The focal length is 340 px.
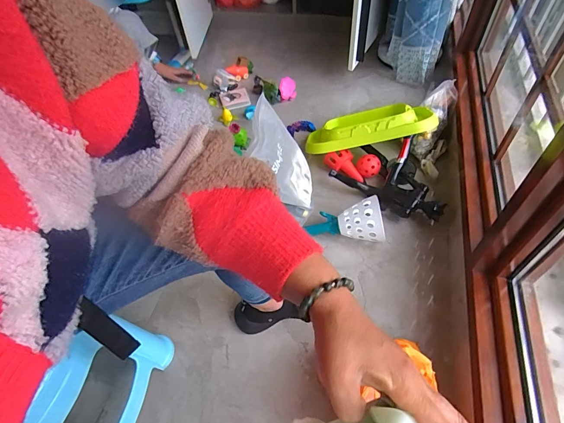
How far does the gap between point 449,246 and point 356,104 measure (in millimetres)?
751

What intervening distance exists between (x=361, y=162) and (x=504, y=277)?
1.668ft

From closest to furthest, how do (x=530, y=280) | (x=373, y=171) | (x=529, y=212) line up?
(x=529, y=212) < (x=530, y=280) < (x=373, y=171)

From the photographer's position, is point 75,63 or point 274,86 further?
point 274,86

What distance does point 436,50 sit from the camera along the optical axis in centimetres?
131.8

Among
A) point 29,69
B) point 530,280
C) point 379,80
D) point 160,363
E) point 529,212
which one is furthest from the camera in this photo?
point 379,80

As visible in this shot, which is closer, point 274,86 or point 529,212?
point 529,212

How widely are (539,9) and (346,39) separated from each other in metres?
0.741

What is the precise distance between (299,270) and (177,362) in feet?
1.994

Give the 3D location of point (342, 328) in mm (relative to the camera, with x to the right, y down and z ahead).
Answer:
(44, 85, 246)

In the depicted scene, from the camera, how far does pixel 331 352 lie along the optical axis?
9.35 inches

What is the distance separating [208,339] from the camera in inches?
30.97

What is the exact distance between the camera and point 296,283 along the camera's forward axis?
0.284 metres

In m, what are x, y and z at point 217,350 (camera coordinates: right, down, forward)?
(-0.147, 0.318, 0.770)

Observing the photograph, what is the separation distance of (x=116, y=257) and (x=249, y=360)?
45.3 cm

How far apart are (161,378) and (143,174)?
598 millimetres

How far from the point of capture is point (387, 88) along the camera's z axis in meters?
1.408

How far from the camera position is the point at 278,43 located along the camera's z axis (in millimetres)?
1784

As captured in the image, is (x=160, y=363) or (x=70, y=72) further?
(x=160, y=363)

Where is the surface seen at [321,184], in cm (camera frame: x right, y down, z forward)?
(12.4, -8.6, 106.1)

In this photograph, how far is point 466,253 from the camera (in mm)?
730

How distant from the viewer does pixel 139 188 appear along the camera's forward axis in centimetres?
31.9

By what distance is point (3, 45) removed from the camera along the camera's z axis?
0.605 ft
